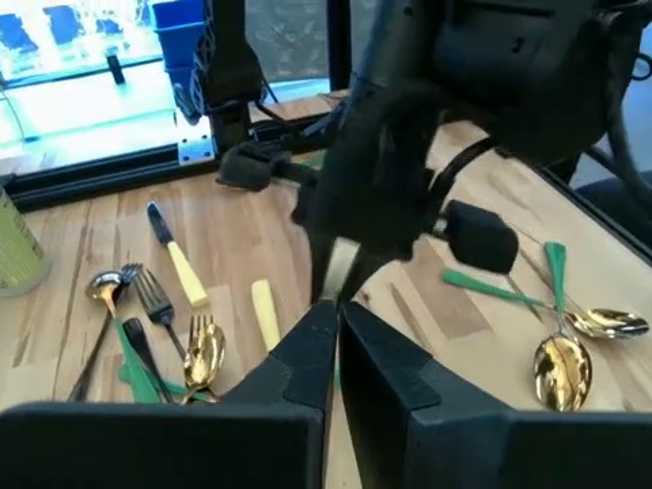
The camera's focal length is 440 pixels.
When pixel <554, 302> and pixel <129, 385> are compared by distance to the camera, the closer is pixel <129, 385>.
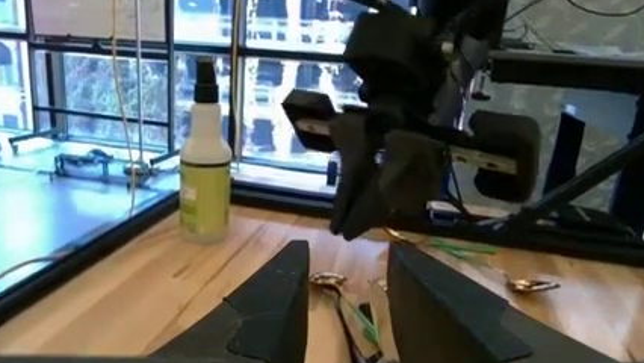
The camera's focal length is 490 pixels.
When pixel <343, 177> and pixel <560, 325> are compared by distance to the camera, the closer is pixel <343, 177>.
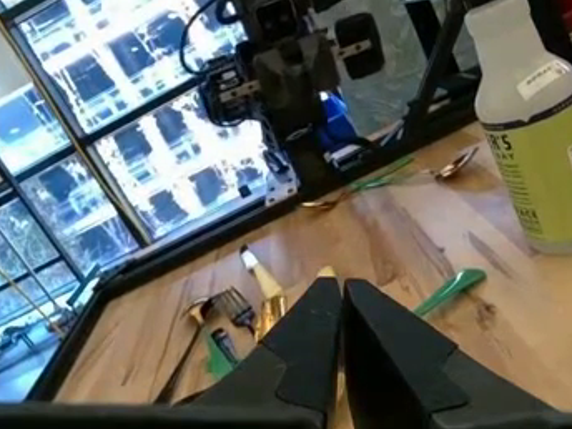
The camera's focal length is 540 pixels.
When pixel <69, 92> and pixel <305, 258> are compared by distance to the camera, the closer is pixel <305, 258>.
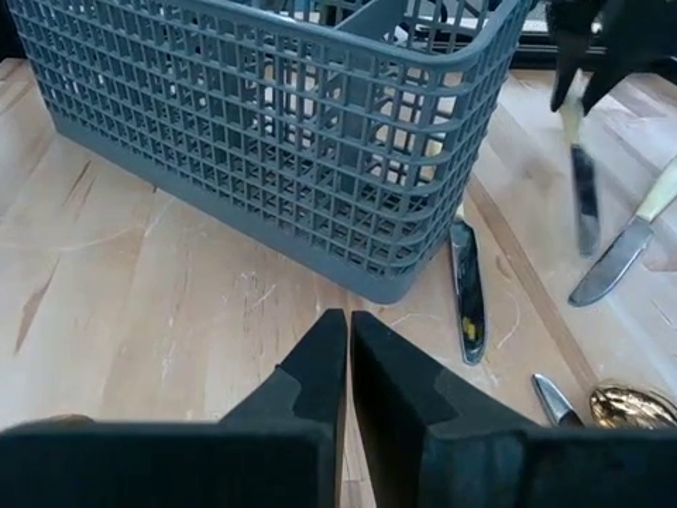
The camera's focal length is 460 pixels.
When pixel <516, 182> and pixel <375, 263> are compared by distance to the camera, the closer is pixel <375, 263>.
